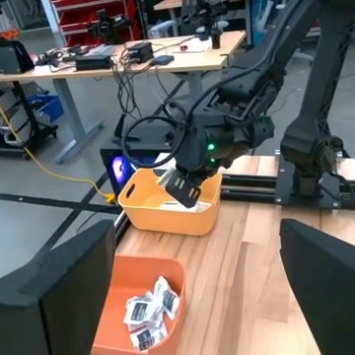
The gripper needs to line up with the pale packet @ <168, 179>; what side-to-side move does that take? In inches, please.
Left 0.7 inches

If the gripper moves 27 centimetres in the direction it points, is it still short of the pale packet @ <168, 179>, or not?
Yes

